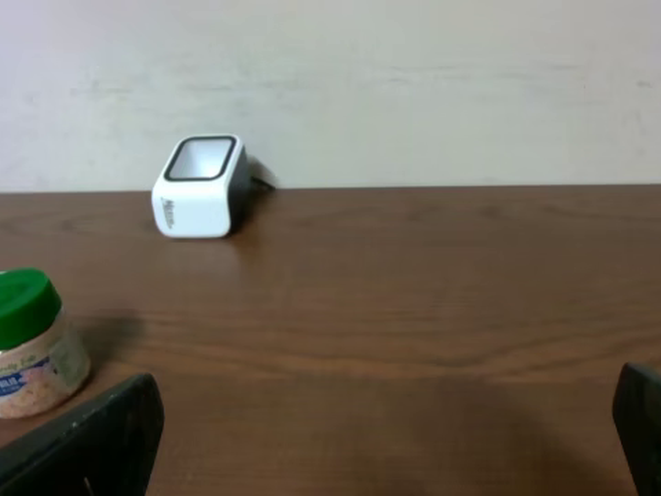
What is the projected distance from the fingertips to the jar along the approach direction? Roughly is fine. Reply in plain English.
Measured along the approach axis, the fingertips are short of the jar by 15 cm.
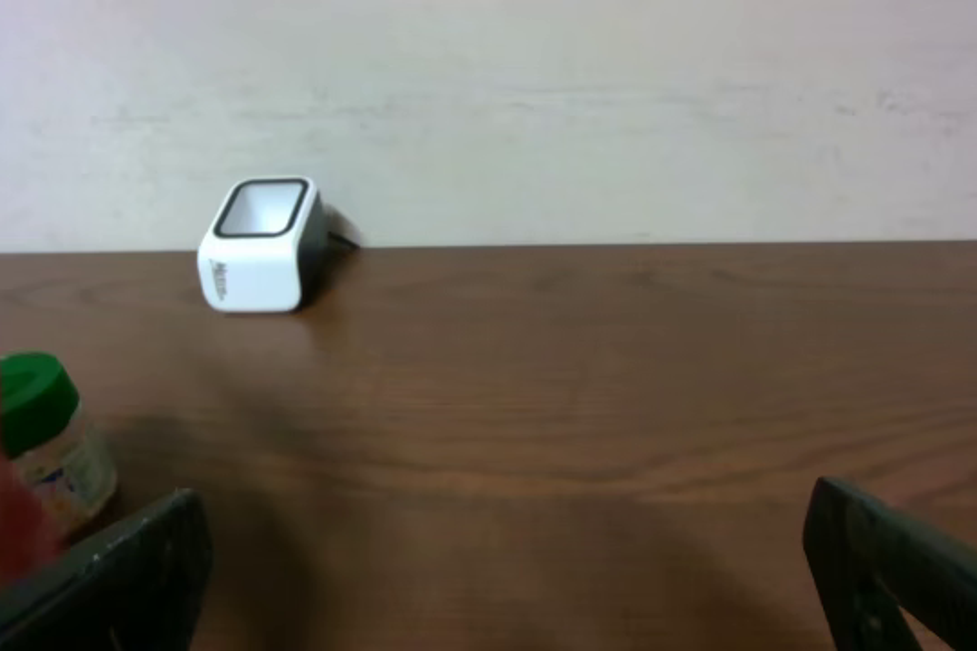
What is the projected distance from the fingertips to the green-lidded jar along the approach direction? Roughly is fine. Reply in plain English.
Measured along the approach axis, the fingertips are short of the green-lidded jar by 16 cm.
